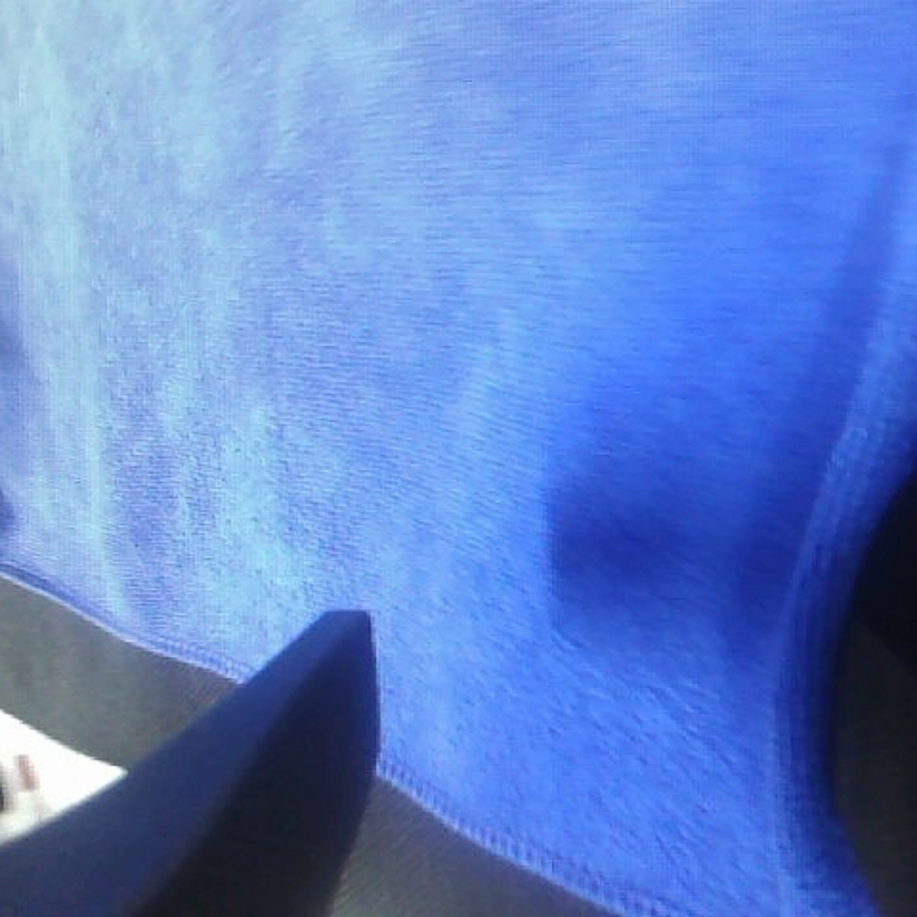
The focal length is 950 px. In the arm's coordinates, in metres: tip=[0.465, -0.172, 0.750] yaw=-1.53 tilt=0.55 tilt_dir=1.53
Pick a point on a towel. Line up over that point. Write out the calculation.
Towel: pixel (463, 251)
Going straight down, the gripper lands at: (631, 640)
Gap right in the image ≈ -0.028 m
Gap up in the image ≈ 0.049 m
Image right, in the arm's axes = (cos(yaw), sin(yaw)) = (cos(-1.53), sin(-1.53)) = (0.041, -0.999)
Image up, in the arm's axes = (-sin(yaw), cos(yaw)) = (0.999, 0.041)
Move = gap right · image right + gap up · image up = -0.028 · (0.041, -0.999) + 0.049 · (0.999, 0.041) = (0.048, 0.030) m
Goal = tip + move = (0.465, -0.172) + (0.048, 0.030) = (0.513, -0.142) m
Length of the move = √(0.048² + 0.030²) = 0.057 m
Lined up already (within 0.02 m)? 0.057 ≥ 0.02, so no
